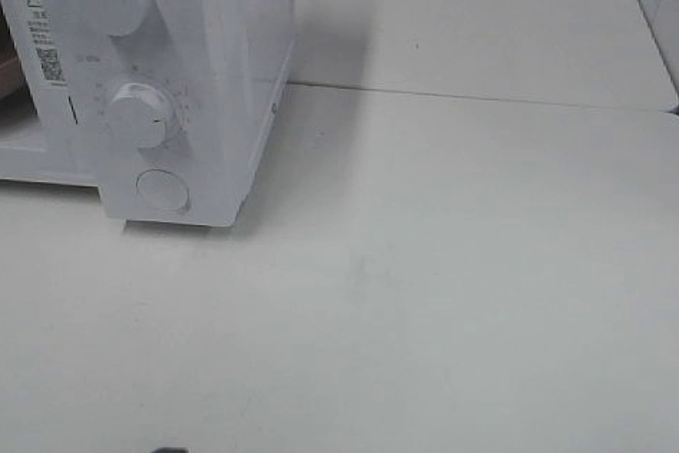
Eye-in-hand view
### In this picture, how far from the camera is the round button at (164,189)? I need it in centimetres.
49.2 centimetres

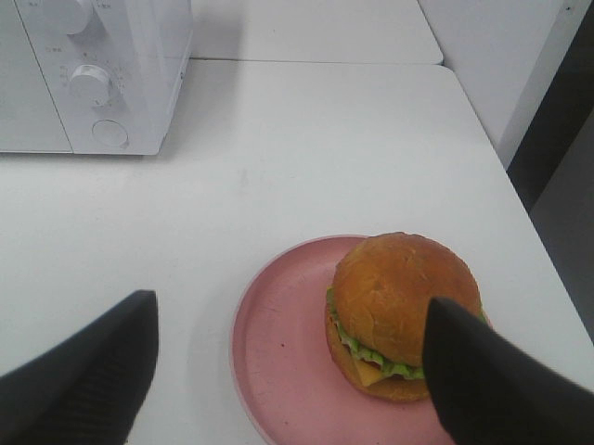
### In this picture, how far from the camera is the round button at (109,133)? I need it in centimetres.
48.8 centimetres

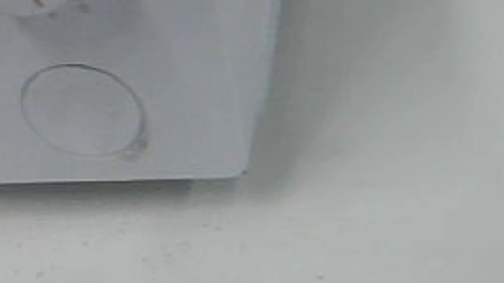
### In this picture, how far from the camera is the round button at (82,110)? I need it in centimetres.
27.6 centimetres

